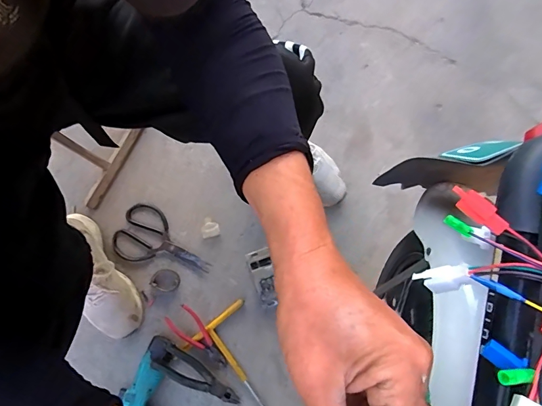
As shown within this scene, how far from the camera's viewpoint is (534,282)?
221 millimetres

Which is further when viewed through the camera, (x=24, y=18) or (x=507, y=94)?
(x=507, y=94)

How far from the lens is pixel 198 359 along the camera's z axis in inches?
29.20

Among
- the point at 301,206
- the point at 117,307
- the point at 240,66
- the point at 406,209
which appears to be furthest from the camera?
the point at 406,209

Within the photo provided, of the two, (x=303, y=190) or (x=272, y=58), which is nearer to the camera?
(x=303, y=190)

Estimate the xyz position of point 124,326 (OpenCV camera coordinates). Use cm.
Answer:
(-28.0, 23.7, 71.5)

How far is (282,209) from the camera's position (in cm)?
24.0

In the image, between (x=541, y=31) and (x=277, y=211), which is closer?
(x=277, y=211)

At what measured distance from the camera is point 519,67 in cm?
89.1

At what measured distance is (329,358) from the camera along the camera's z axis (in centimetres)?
19.6

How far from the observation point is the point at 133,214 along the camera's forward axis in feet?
2.63

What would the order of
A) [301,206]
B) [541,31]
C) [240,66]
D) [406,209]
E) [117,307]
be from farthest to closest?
[541,31]
[406,209]
[117,307]
[240,66]
[301,206]

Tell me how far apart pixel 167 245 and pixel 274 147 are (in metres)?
0.59

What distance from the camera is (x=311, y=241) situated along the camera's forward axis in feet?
0.76

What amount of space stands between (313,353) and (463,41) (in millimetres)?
955

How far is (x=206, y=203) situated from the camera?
828 millimetres

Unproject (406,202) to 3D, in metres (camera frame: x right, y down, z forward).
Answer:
(0.295, -0.002, 0.811)

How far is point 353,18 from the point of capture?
2.949ft

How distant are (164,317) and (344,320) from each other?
0.63 metres

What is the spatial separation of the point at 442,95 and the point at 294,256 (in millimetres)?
831

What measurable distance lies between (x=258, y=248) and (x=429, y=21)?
687mm

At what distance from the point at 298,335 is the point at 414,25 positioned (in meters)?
0.92

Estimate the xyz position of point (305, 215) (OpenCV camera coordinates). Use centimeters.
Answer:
(2.2, 0.8, 24.0)
